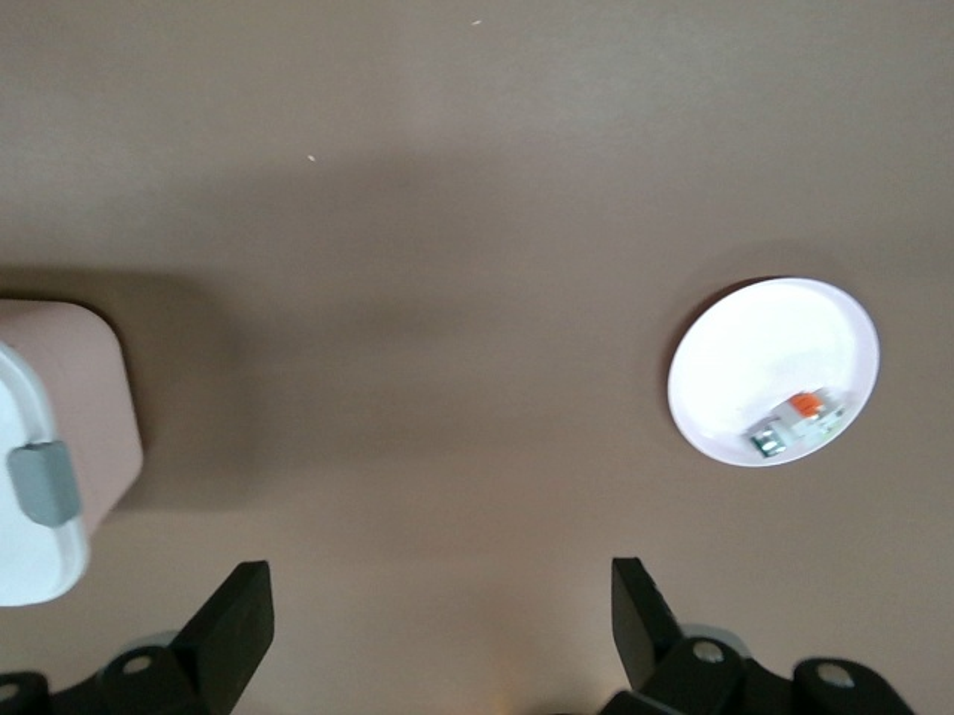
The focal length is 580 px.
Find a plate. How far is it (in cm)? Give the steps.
Location: (780, 338)
Opposite edges: (697, 448), (848, 297)
Span in pixels = sqrt((848 - 697)**2 + (448 - 297)**2) = 214 px
True span ~ 18.7 cm
Depth = focal length * true span / span in pixels = 580 * 18.7 / 214 = 50.7 cm
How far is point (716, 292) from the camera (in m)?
0.51
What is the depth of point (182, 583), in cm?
64.5
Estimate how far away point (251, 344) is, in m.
0.54
